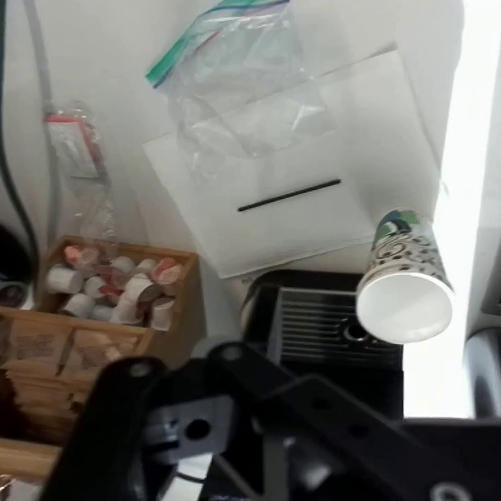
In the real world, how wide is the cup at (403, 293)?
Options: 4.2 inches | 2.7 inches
2.7 inches
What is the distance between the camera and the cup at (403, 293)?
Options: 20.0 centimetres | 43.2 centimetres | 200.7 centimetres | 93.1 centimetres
43.2 centimetres
